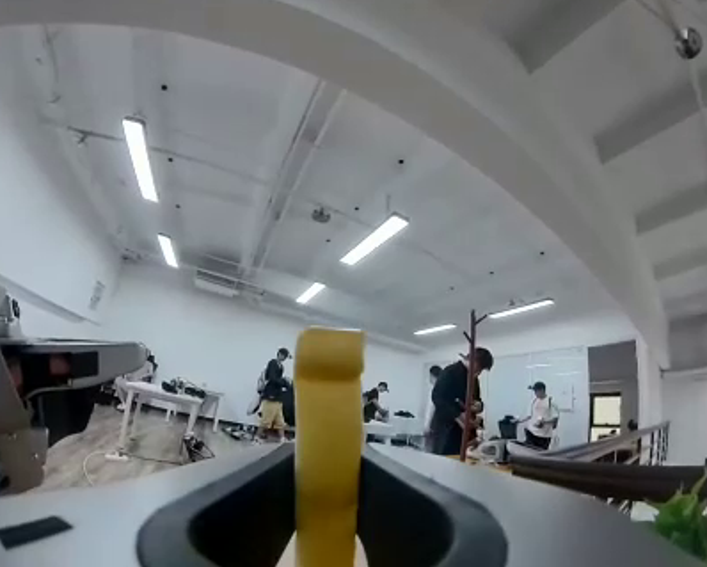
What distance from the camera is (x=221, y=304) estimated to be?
5796 mm

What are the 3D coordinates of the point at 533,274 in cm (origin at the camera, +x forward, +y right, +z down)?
(487.0, 353.9, -23.6)

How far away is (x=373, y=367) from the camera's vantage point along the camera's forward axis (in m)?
6.628

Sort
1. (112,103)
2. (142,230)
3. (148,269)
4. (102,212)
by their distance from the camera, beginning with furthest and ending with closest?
(148,269), (142,230), (102,212), (112,103)

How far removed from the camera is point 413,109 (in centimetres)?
98.0

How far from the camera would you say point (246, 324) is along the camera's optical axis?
19.355 ft

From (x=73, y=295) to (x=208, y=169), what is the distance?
351.2cm

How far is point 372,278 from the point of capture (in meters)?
5.952

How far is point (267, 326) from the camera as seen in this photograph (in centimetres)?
610.1

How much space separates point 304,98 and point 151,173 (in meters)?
1.775

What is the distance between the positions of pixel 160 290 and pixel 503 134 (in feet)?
21.862

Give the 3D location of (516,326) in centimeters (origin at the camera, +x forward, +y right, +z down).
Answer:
(557.5, 365.0, 87.9)

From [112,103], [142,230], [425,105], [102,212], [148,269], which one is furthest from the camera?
[148,269]

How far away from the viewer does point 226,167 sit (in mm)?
3088

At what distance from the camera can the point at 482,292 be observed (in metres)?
5.936

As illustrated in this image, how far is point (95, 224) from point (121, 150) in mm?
2131

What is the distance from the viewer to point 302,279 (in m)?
6.205

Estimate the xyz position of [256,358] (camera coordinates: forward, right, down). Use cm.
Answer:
(576.0, -222.2, 170.7)

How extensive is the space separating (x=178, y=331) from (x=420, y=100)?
20.336ft

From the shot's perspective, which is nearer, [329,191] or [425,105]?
[425,105]

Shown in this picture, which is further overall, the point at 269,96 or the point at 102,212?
the point at 102,212

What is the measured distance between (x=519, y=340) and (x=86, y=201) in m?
8.812

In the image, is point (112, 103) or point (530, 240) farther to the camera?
point (530, 240)
